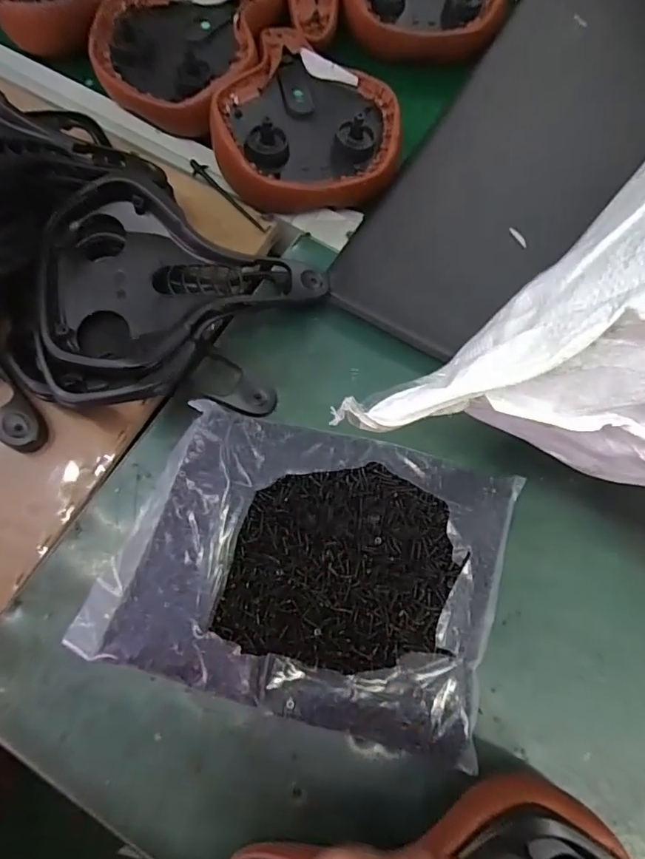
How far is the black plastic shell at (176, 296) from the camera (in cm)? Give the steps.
Endpoints: (35, 289), (327, 289)
Real size ≈ 25.7 cm
Size in the image = 327 − 35 = 292 px
Focal length ≈ 510 px
Depth = focal length × real size / size in the image = 510 × 25.7 / 292 = 44.9 cm
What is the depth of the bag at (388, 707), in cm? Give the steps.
Endpoints: (62, 637), (476, 759)
Real size ≈ 33.7 cm
Size in the image = √((476 − 62)² + (759 − 637)²) = 432 px
Depth = focal length × real size / size in the image = 510 × 33.7 / 432 = 39.8 cm
